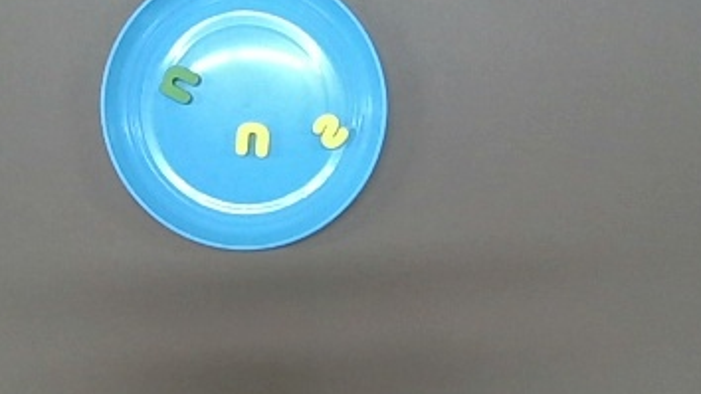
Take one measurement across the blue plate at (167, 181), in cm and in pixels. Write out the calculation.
Physical span: about 20.1 cm
Edges: (100, 106), (389, 106)
Apparent span = 389 - 100 = 289 px
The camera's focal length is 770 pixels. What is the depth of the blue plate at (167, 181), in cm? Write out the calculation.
Distance = focal length * physical span / apparent span = 770 * 20.1 / 289 = 53.6 cm
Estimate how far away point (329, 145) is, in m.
0.55
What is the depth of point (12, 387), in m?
0.58
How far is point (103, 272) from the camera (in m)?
0.57
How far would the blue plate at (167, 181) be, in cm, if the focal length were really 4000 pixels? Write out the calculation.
Distance = focal length * physical span / apparent span = 4000 * 20.1 / 289 = 278.2 cm
